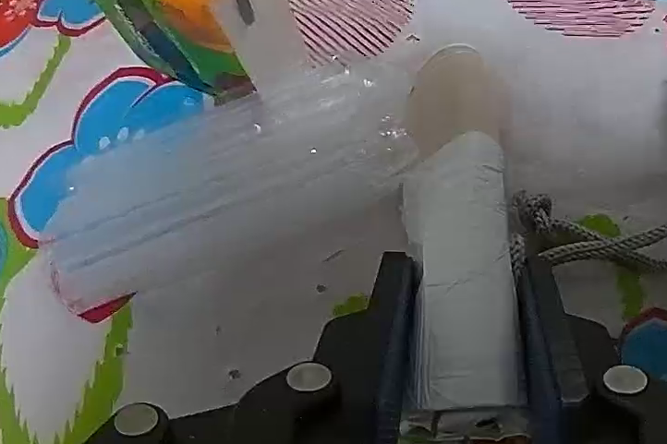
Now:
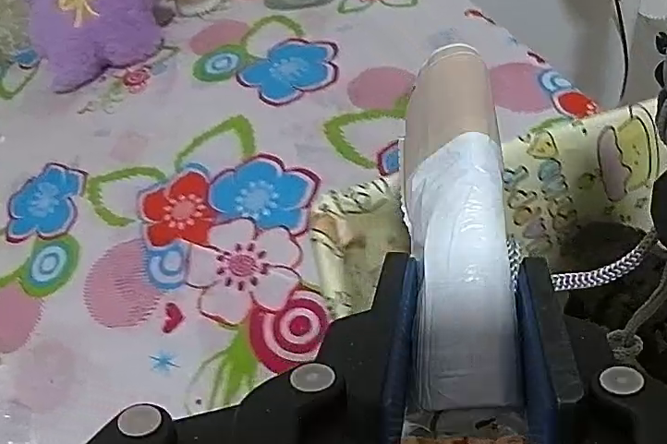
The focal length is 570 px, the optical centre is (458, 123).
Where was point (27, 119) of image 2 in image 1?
out of view
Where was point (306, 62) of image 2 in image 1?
out of view
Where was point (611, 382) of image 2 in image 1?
on the gripper
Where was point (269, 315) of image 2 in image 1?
out of view
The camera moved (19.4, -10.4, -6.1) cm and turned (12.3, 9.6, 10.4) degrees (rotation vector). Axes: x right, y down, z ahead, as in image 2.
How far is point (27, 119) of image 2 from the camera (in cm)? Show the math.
In image 1: out of view, so can't triangulate
Depth by eye ≈ 40.6 cm
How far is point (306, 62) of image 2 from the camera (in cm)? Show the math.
In image 1: out of view, so can't triangulate
Depth by eye ≈ 44.8 cm
